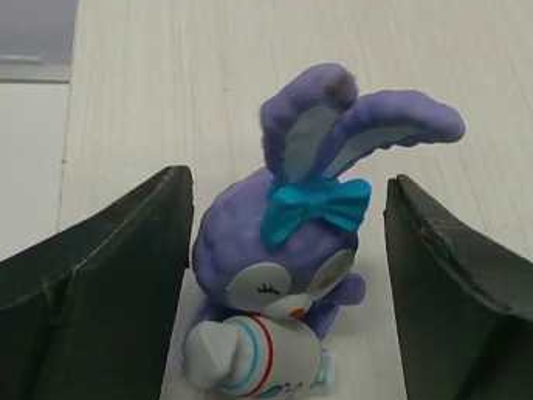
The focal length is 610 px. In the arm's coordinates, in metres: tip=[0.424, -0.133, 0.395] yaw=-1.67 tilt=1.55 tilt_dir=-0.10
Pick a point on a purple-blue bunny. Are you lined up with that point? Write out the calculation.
Purple-blue bunny: at (281, 250)
Spot straight below the gripper: (272, 246)
Gap right in the picture ~ -0.002 m
Gap up in the picture ~ -0.025 m
Picture right, in the arm's axes = (cos(yaw), sin(yaw)) = (cos(-1.67), sin(-1.67)) = (-0.099, -0.995)
Picture up, in the arm's axes = (-sin(yaw), cos(yaw)) = (0.995, -0.099)
Move = gap right * picture right + gap up * picture up = -0.002 * (-0.099, -0.995) + (-0.025) * (0.995, -0.099) = (-0.025, 0.004) m
Goal = tip + move = (0.424, -0.133) + (-0.025, 0.004) = (0.399, -0.129) m
Length of the move = sqrt((-0.025)**2 + 0.004**2) = 0.025 m
Lined up (within 0.02 m)? 0.025 >= 0.02, so no
